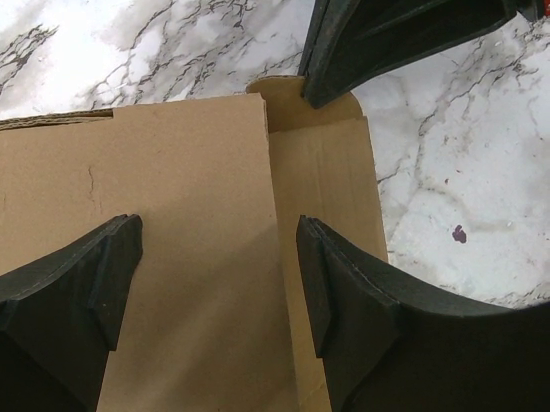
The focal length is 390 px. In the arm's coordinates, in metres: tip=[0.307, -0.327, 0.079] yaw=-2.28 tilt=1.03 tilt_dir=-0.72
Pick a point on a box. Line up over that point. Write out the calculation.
Box: pixel (220, 176)
Spot straight below the gripper: (215, 226)
Gap right in the picture ~ 0.002 m
Gap up in the picture ~ 0.020 m
Picture right, in the arm's axes = (cos(yaw), sin(yaw)) = (cos(-2.28), sin(-2.28)) = (-0.651, -0.759)
Picture up, in the arm's axes = (-sin(yaw), cos(yaw)) = (0.759, -0.651)
Move = gap right * picture right + gap up * picture up = 0.002 * (-0.651, -0.759) + 0.020 * (0.759, -0.651) = (0.014, -0.015) m
New position = tip + move = (0.307, -0.327) + (0.014, -0.015) = (0.321, -0.342) m
Length of the move = sqrt(0.014**2 + (-0.015)**2) = 0.021 m
Lined up already (within 0.02 m)? 0.021 >= 0.02, so no
